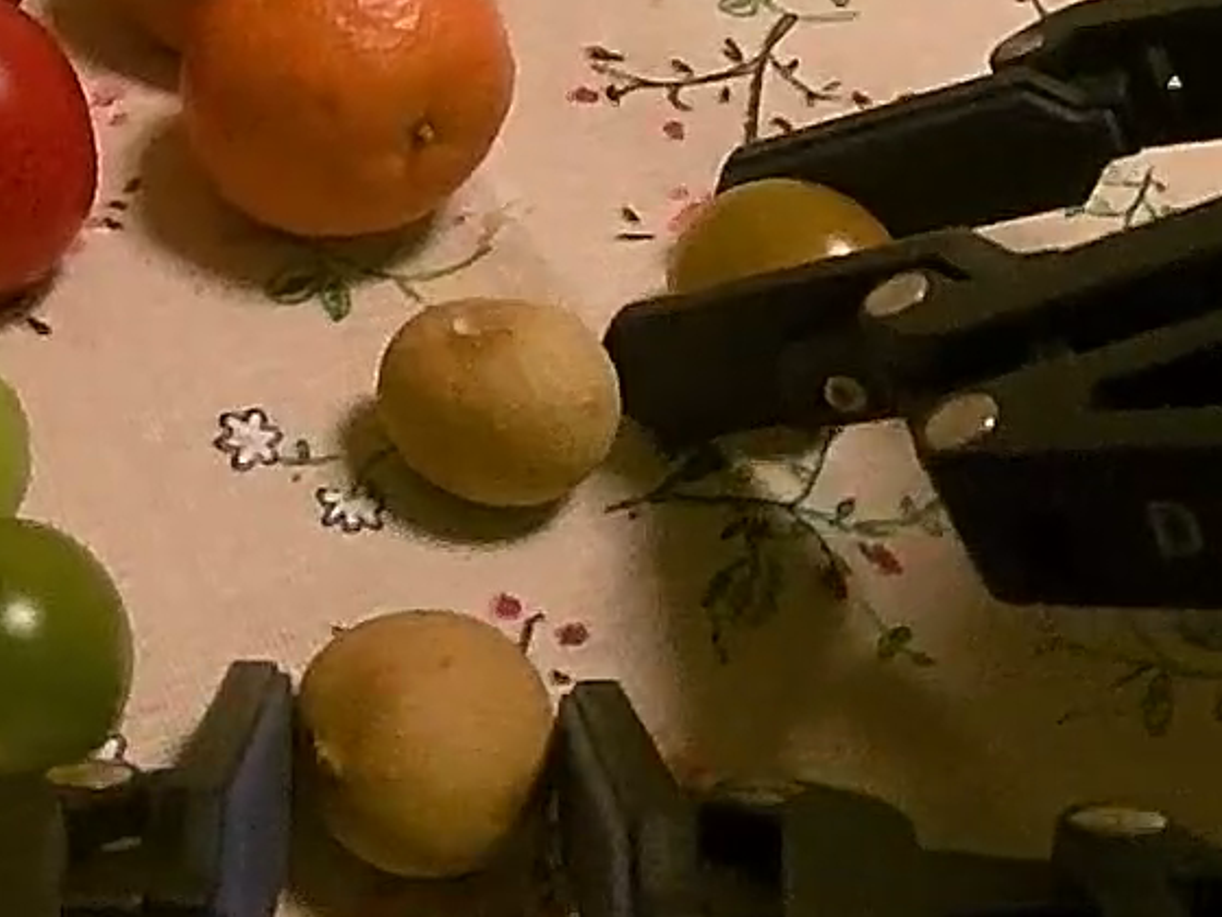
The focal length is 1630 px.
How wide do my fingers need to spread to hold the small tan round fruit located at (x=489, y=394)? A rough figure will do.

around 1 inch

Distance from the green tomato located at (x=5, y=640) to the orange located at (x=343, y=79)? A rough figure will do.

around 3 inches

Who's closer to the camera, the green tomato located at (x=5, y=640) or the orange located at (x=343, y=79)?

the green tomato

